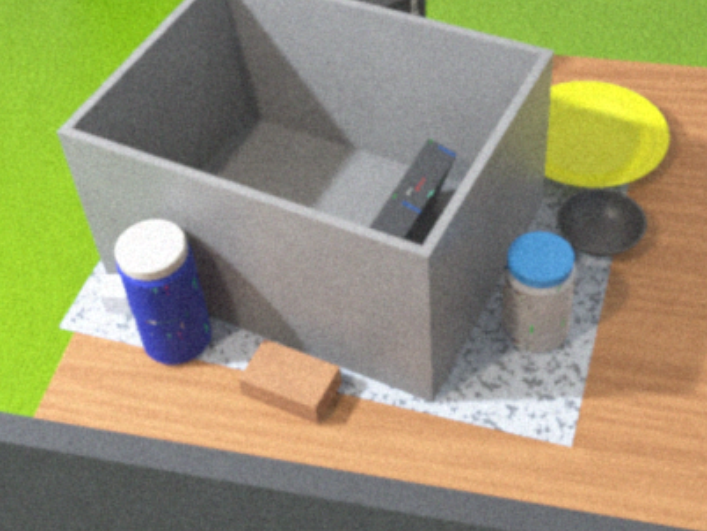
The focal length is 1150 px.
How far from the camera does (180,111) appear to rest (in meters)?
1.297

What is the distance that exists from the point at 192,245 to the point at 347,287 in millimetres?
179

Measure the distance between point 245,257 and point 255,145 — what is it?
1.042ft

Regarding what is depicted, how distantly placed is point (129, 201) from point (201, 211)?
0.094m

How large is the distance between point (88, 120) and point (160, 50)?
0.128 meters

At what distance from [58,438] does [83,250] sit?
150.0 centimetres

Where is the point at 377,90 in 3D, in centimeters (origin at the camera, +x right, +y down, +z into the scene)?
(2.7, -19.8, 129.7)

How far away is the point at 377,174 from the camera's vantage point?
135.8 cm

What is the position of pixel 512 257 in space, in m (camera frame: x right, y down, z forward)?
(0.153, -0.008, 1.111)

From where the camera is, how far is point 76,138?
111.3cm

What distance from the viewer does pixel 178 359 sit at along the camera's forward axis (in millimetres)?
1188

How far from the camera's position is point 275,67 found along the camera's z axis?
135.1cm

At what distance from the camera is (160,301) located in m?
1.116

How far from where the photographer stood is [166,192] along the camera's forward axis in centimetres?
110.5

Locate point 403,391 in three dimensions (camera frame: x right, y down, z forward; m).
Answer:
(0.050, 0.125, 1.159)

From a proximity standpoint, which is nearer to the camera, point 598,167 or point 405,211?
point 405,211

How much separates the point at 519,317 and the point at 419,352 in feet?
0.379

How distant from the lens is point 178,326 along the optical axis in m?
1.150

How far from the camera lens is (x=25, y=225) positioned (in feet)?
7.281
